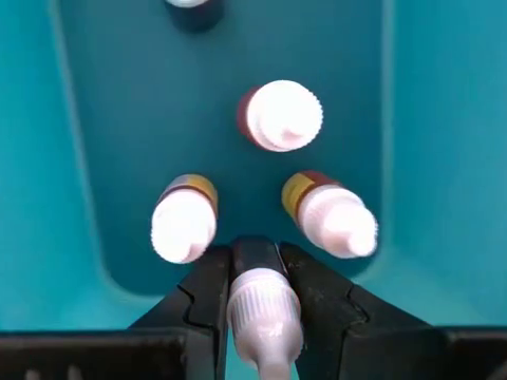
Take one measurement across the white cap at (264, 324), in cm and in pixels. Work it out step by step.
Actual size ≈ 1.4 cm
Edge pixels: (231, 328), (299, 321)
Apparent size = √((299 - 231)² + (328 - 321)²) = 68 px
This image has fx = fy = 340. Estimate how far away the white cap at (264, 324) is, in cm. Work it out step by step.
Distance = focal length × actual size / apparent size = 340 × 1.4 / 68 = 7.0 cm
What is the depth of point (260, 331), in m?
0.070
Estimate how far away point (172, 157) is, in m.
0.121
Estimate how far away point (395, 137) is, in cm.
11.9
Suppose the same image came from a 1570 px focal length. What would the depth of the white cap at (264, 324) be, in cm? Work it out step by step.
Distance = focal length × actual size / apparent size = 1570 × 1.4 / 68 = 32.3 cm
